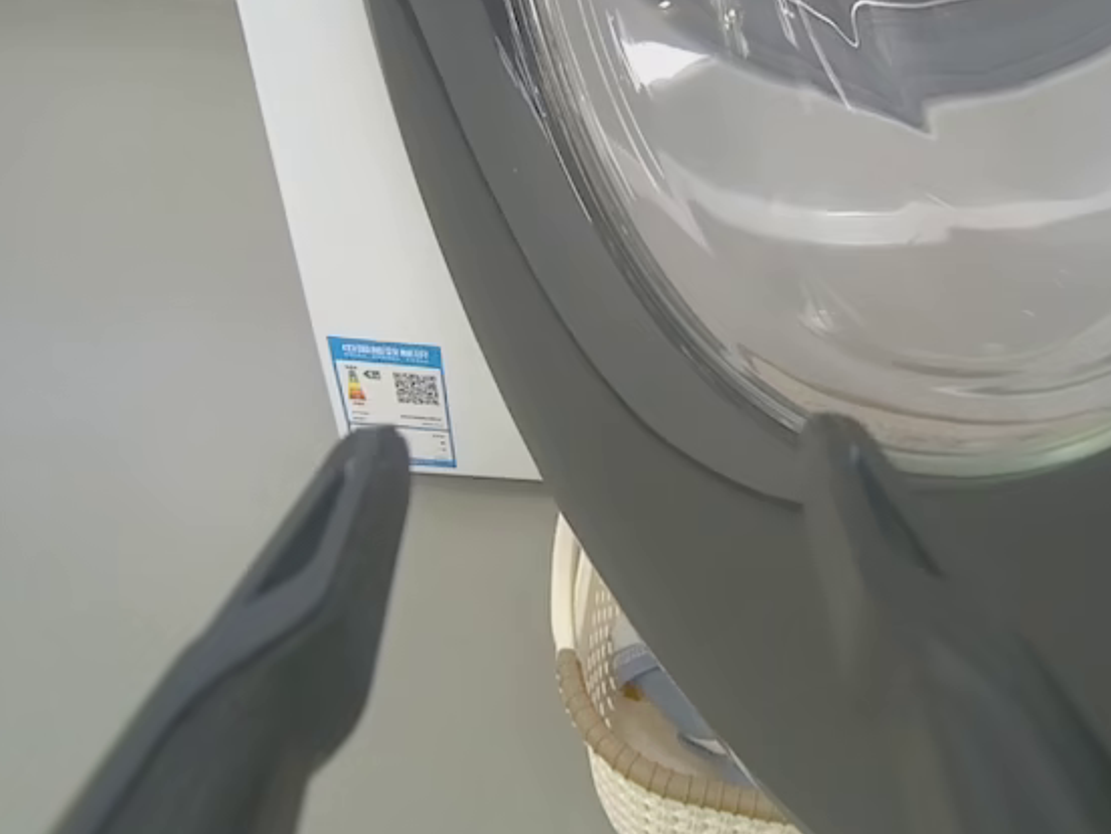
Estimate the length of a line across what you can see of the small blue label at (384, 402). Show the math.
True size ≈ 6.4 cm
Endpoints: (340, 408), (446, 396)
Size in the image = √((446 - 340)² + (408 - 396)²) = 107 px
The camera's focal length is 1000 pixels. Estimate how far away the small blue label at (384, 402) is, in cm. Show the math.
Distance from the camera = focal length × true size / size in the image = 1000 × 6.4 / 107 = 59.8 cm
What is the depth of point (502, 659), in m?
0.549
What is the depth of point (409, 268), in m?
0.518
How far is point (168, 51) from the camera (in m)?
1.077
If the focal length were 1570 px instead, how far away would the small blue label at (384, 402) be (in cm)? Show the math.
Distance from the camera = focal length × true size / size in the image = 1570 × 6.4 / 107 = 93.9 cm
